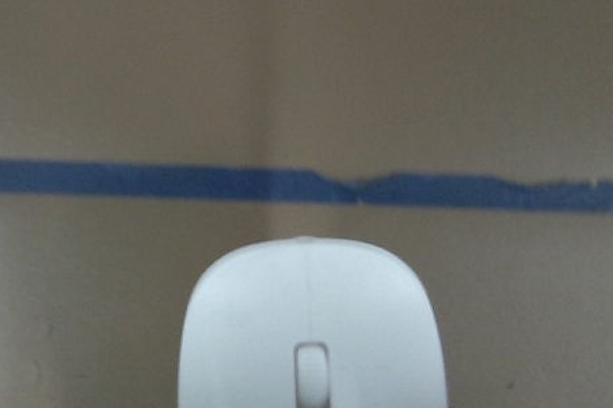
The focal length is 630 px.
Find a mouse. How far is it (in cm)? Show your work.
Location: (313, 395)
Opposite edges: (178, 389), (445, 389)
Span in the image = 445 − 178 = 267 px
Actual span ≈ 5.9 cm
Depth = focal length × actual span / span in the image = 630 × 5.9 / 267 = 13.9 cm
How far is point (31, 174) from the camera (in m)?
0.194
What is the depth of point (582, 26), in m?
0.193
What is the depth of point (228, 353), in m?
0.138
